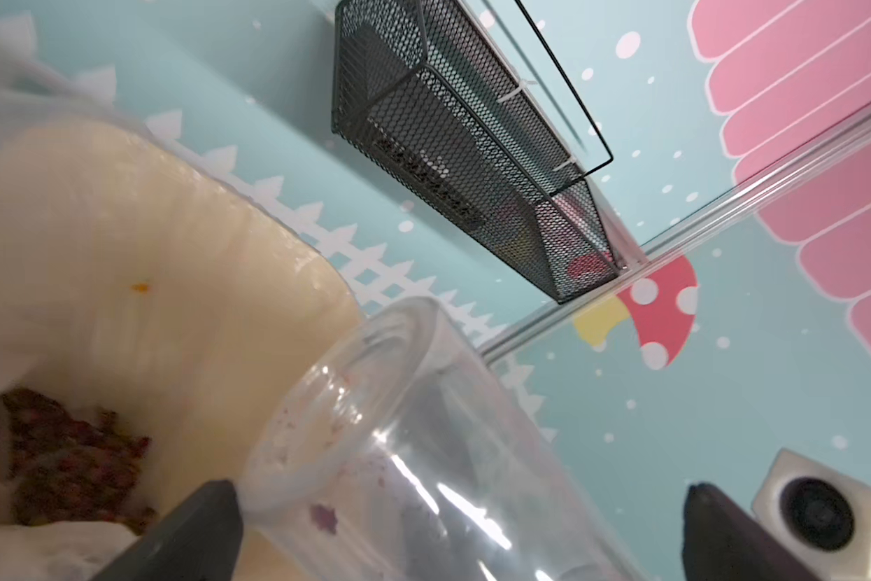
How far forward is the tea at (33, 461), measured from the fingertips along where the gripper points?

Around 16 cm

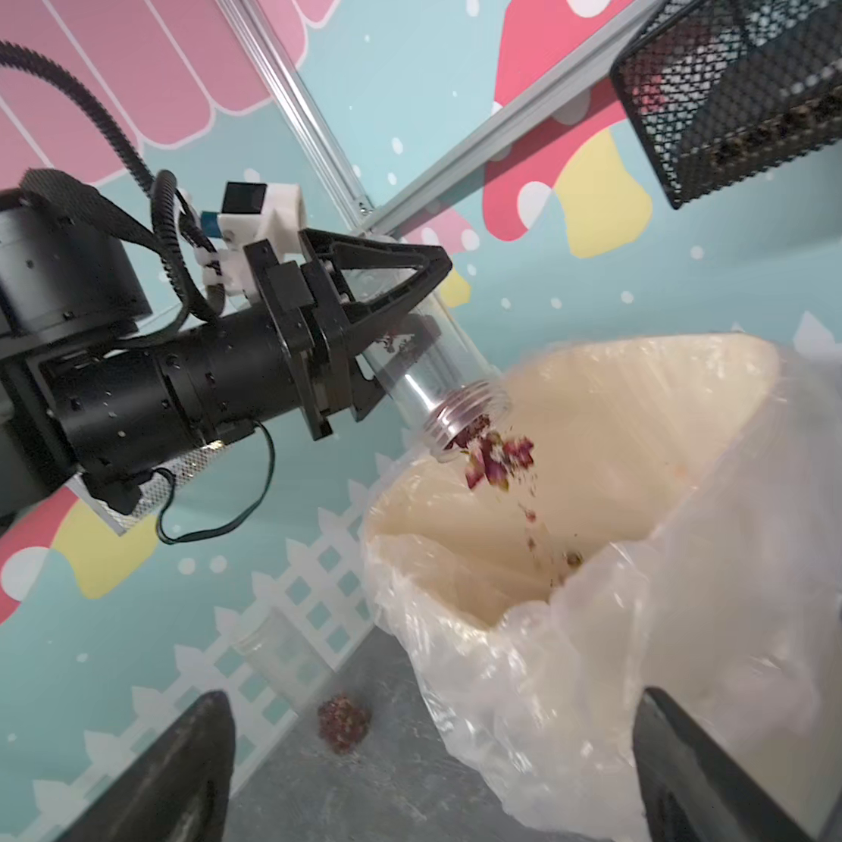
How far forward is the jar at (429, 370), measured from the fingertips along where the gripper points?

Around 21 cm

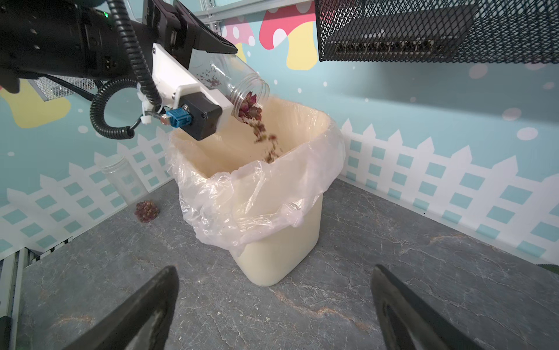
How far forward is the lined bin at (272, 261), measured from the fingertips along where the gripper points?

Around 16 cm

